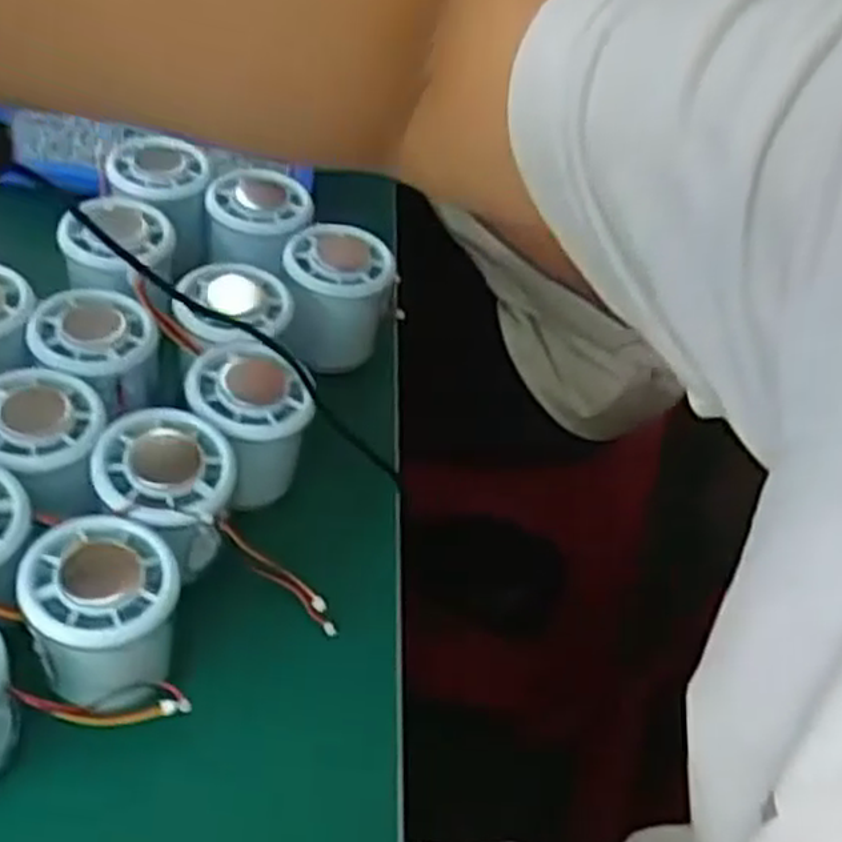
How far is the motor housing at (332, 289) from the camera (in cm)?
50.8
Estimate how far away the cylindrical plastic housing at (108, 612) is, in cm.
36.1
